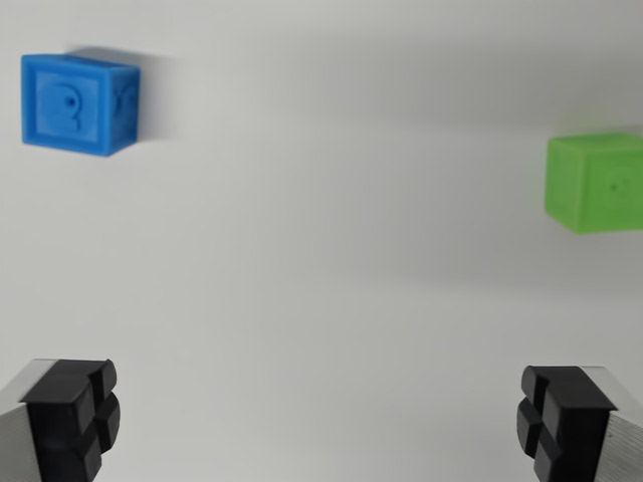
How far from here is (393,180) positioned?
0.38 metres

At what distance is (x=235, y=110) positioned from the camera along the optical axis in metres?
0.36

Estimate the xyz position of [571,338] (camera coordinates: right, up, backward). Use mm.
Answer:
(196, -78, -417)

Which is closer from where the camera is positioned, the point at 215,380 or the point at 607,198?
the point at 607,198

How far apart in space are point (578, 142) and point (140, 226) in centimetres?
32.0

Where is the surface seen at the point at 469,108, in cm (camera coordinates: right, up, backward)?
(9.8, 9.4, -35.9)

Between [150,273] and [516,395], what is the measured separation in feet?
1.05

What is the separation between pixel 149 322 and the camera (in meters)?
0.42

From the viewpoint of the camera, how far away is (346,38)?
34.5cm

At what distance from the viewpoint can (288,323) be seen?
1.361ft

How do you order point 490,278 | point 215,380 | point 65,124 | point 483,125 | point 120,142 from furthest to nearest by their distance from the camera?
point 215,380 > point 490,278 > point 483,125 > point 120,142 > point 65,124

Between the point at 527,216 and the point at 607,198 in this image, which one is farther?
the point at 527,216

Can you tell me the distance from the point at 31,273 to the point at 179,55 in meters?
0.21

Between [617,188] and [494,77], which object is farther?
[494,77]

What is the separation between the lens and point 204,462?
45.9 centimetres

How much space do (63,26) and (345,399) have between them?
1.155 ft

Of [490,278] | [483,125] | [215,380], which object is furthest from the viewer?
[215,380]

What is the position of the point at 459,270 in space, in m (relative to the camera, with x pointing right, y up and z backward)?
(0.101, -0.022, -0.398)

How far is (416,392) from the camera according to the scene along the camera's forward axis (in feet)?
1.43

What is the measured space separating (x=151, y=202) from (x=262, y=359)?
15.6 centimetres

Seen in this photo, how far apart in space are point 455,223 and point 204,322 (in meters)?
0.21

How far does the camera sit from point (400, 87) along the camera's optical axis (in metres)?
0.35

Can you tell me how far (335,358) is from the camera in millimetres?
425
